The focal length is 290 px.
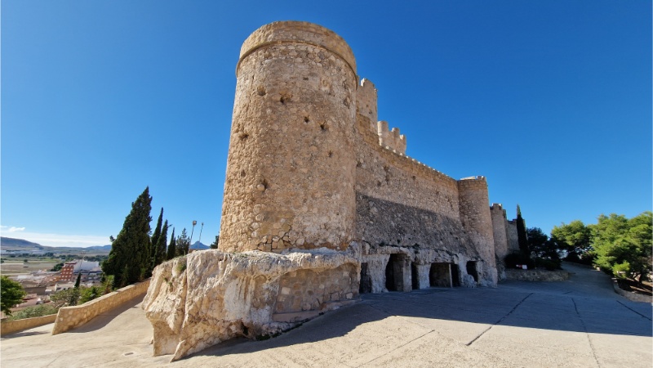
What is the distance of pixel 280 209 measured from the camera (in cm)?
636

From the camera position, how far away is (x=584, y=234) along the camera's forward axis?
37219mm

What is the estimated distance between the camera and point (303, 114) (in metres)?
7.02

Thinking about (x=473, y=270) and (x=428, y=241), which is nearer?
(x=428, y=241)

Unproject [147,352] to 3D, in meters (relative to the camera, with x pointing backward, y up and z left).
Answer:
(-6.46, -3.70, 3.95)

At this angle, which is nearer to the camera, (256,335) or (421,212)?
(256,335)

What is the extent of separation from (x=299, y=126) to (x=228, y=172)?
7.00 feet

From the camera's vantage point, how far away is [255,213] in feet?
21.0

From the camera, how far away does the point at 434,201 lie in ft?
53.4

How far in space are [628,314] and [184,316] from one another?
1016 cm

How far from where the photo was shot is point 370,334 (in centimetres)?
476

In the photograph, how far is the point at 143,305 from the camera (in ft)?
21.5

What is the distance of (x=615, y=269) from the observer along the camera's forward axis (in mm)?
22219

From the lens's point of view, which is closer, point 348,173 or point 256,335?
point 256,335

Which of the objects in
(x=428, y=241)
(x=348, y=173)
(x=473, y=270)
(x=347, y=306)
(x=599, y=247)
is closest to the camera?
(x=347, y=306)

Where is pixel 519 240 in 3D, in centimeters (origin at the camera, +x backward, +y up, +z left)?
(-3275, -634, -2158)

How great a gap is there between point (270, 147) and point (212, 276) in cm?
296

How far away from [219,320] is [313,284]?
1887mm

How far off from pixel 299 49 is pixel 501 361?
735cm

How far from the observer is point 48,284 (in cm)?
4475

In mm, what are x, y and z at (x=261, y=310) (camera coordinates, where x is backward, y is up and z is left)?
(-5297, -2280, 1173)

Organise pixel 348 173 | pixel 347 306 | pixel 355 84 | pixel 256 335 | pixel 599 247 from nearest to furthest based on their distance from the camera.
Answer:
pixel 256 335
pixel 347 306
pixel 348 173
pixel 355 84
pixel 599 247

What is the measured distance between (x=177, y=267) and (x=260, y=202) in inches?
79.7
